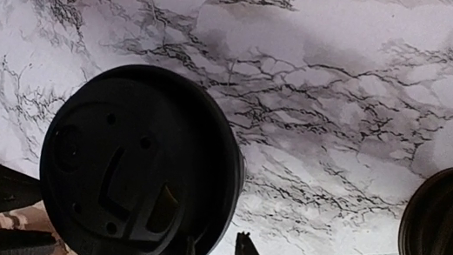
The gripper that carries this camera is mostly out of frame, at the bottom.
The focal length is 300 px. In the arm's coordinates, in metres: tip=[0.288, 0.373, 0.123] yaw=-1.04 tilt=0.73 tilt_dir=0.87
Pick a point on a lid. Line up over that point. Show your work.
Lid: at (140, 166)
Where the gripper would land: (216, 248)
Gap right in the picture ~ -0.022 m
Gap up in the picture ~ 0.029 m
Picture right, in the arm's axes = (cos(yaw), sin(yaw)) = (cos(-1.04), sin(-1.04)) = (0.506, -0.862)
Picture up, in the arm's axes = (-sin(yaw), cos(yaw)) = (0.862, 0.506)
Move = gap right * picture right + gap up * picture up = -0.022 * (0.506, -0.862) + 0.029 * (0.862, 0.506) = (0.014, 0.034) m
Goal = tip + move = (0.288, 0.373) + (0.014, 0.034) = (0.302, 0.407) m
Length of the move = sqrt(0.014**2 + 0.034**2) = 0.037 m
Lined up already (within 0.02 m)? 0.037 >= 0.02, so no
